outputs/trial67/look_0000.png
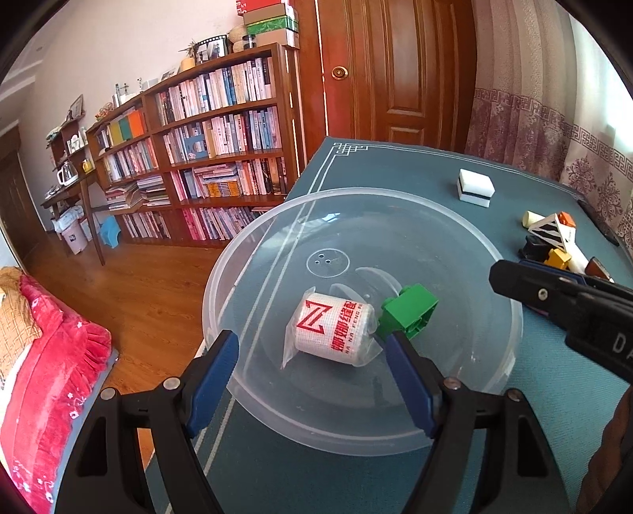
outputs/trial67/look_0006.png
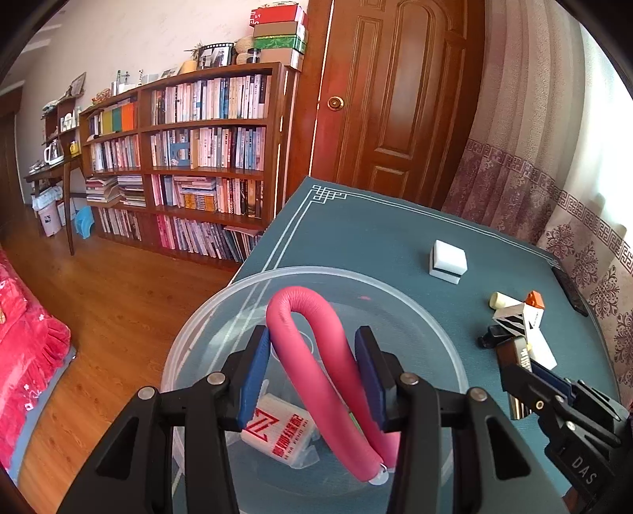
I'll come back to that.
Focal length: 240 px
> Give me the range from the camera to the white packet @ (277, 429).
The depth is 114 mm.
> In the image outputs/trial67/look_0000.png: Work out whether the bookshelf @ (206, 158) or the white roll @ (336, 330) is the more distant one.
It would be the bookshelf.
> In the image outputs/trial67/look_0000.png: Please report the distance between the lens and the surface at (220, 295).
The surface at (220, 295) sits about 151 mm away.
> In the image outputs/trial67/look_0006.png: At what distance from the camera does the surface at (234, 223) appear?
Roughly 1176 mm from the viewpoint.
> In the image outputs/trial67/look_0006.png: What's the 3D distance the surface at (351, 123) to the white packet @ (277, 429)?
roughly 1143 mm
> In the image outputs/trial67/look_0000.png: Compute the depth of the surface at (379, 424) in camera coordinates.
107 mm from the camera.
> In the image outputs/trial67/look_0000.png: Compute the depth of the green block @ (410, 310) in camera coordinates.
Somewhere near 131 mm.
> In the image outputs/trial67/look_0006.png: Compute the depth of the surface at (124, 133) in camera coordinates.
The surface at (124, 133) sits about 958 mm away.
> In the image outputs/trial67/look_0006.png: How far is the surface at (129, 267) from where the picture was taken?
I'd say 1246 mm.
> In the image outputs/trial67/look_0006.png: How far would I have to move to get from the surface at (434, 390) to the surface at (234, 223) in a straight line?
roughly 1223 mm
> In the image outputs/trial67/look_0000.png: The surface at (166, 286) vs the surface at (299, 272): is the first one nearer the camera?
no
